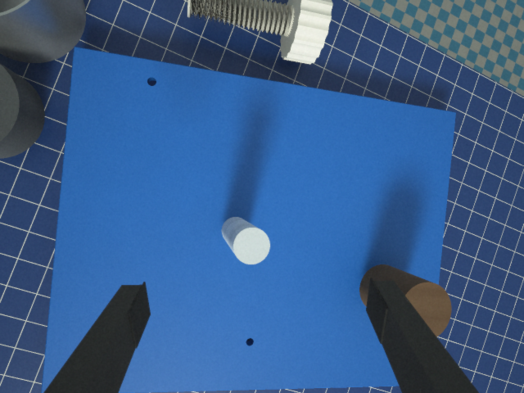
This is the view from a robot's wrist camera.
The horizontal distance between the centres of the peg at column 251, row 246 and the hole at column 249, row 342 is 6.3 cm.
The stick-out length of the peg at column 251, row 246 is 5.0 cm.
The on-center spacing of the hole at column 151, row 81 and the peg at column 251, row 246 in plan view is 8.9 cm.
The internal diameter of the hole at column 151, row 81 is 0.4 cm.
